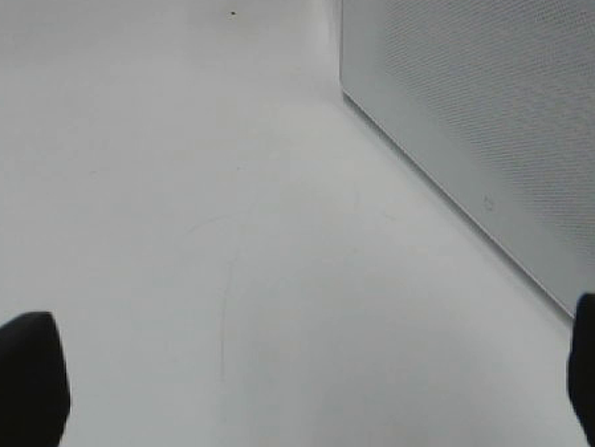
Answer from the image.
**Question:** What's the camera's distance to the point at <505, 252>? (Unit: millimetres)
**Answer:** 449 mm.

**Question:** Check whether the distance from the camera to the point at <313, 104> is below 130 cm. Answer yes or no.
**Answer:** Yes.

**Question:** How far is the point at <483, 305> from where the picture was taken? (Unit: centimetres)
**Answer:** 42.5 cm.

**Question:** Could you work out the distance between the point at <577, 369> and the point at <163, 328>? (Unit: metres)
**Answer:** 0.337 m.

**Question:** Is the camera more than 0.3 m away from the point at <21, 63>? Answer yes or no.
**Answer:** Yes.

